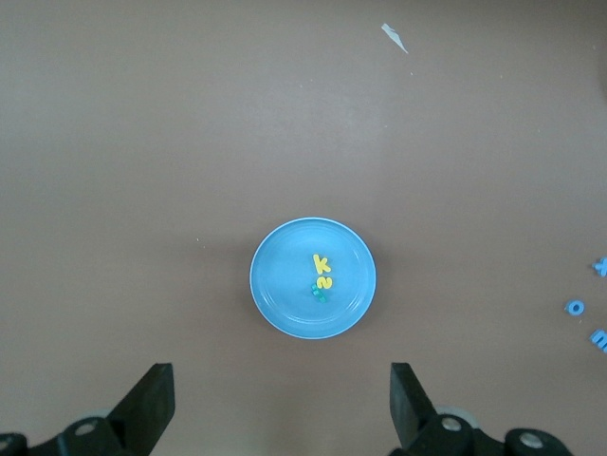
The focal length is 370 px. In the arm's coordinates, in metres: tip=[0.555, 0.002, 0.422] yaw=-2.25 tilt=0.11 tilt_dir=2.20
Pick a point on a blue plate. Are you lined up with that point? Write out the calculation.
Blue plate: at (285, 309)
Going straight down, the gripper lands at: (306, 222)
Error right in the image ≈ -0.039 m
Error up in the image ≈ -0.144 m
Image right, in the arm's axes = (cos(yaw), sin(yaw)) = (cos(-2.25), sin(-2.25)) = (-0.628, -0.778)
Image up, in the arm's axes = (-sin(yaw), cos(yaw)) = (0.778, -0.628)
Move = error right * image right + error up * image up = -0.039 * (-0.628, -0.778) + (-0.144) * (0.778, -0.628) = (-0.088, 0.121) m
Goal = tip + move = (0.555, 0.002) + (-0.088, 0.121) = (0.467, 0.123) m
Distance to move = sqrt((-0.088)^2 + 0.121^2) = 0.150 m
Lined up (within 0.02 m)? 0.150 >= 0.02, so no
